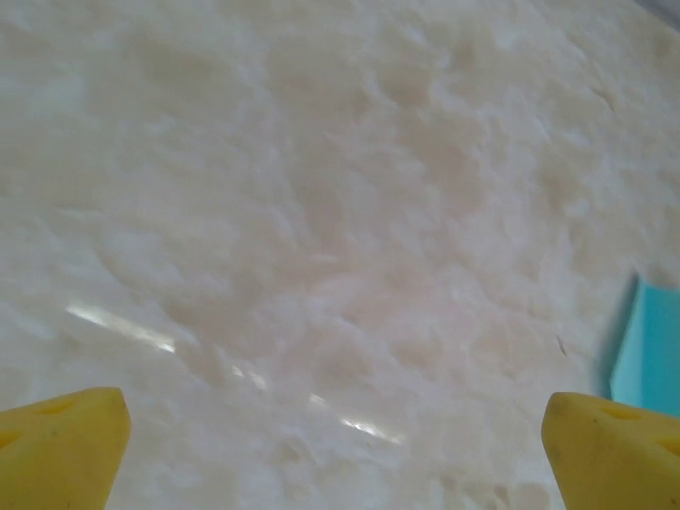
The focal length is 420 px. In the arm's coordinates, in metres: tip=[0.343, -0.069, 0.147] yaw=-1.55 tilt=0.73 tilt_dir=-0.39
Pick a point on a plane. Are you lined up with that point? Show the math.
Plane: pixel (650, 356)
Going straight down, the gripper lands at: (248, 371)
Gap right in the image ≈ 0.284 m
Gap up in the image ≈ 0.006 m
Image right, in the arm's axes = (cos(yaw), sin(yaw)) = (cos(-1.55), sin(-1.55)) = (0.021, -1.000)
Image up, in the arm's axes = (-sin(yaw), cos(yaw)) = (1.000, 0.021)
Move = gap right × image right + gap up × image up = 0.284 × (0.021, -1.000) + 0.006 × (1.000, 0.021) = (0.012, -0.284) m
Target = tip + move = (0.343, -0.069) + (0.012, -0.284) = (0.355, -0.353) m
Length of the move = √(0.012² + (-0.284)²) = 0.284 m
Lined up (within 0.02 m)? 0.284 ≥ 0.02, so no
